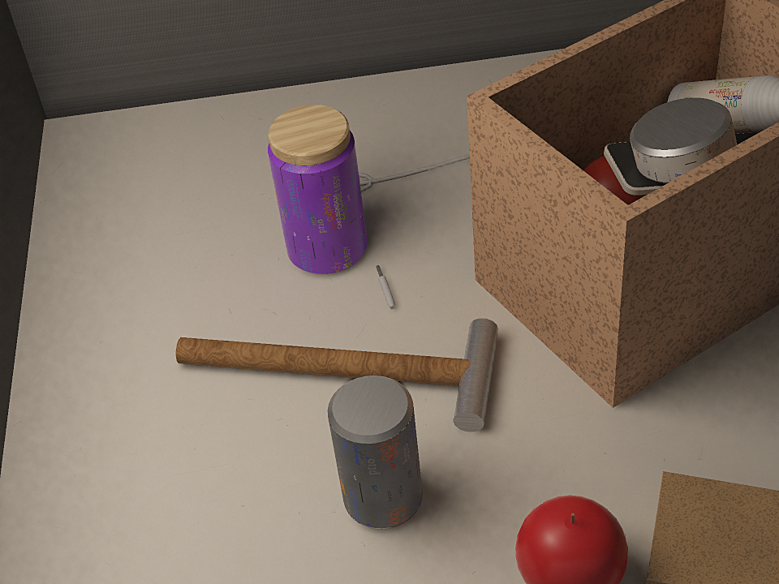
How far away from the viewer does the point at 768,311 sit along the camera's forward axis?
115.7cm

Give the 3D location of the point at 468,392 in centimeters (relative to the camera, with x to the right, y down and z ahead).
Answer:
(6.8, 8.6, 108.5)

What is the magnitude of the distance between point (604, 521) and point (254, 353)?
0.369m

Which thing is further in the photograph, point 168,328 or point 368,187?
point 368,187

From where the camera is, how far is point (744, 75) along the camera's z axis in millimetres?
1192

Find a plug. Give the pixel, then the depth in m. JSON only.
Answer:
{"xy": [385, 289], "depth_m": 1.207}

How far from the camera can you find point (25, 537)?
1.048m

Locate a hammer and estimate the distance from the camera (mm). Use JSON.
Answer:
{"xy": [367, 363], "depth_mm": 1121}

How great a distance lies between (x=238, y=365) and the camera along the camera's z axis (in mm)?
1145

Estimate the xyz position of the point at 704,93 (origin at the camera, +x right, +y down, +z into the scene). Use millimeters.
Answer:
(289, -182, 1156)

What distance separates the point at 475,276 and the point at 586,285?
0.196 m

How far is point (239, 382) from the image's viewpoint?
114.9 centimetres

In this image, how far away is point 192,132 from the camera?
141.4 centimetres

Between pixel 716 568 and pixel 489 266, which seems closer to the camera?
pixel 716 568

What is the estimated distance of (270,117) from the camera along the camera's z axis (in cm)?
142.3

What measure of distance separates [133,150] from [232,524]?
525 mm

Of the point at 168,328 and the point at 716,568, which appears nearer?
the point at 716,568

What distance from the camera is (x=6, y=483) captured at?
1.090 m

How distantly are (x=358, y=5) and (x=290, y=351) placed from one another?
0.469 meters
